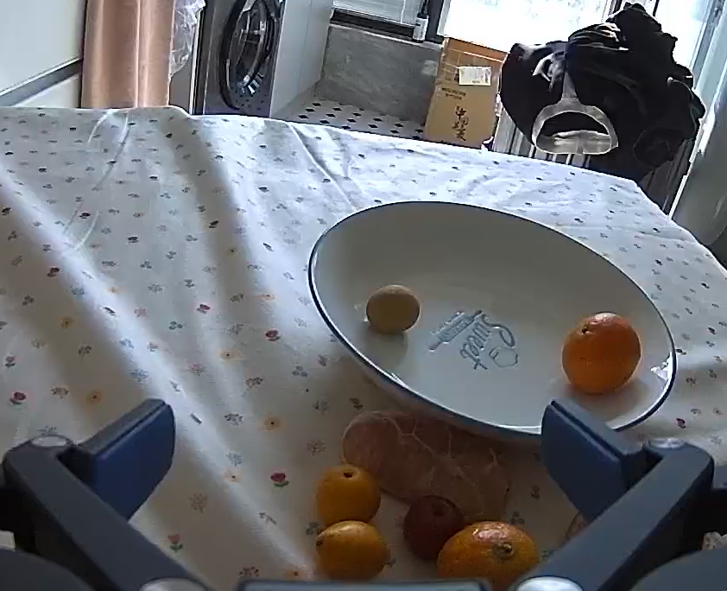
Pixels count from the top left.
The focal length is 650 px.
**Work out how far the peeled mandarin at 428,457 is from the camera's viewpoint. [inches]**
10.7

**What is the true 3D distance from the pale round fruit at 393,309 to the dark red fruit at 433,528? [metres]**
0.135

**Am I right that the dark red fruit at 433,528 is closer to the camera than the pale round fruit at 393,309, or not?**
Yes.

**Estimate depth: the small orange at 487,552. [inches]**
8.5

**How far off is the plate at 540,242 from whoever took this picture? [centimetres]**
41.8

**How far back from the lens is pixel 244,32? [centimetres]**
184.4

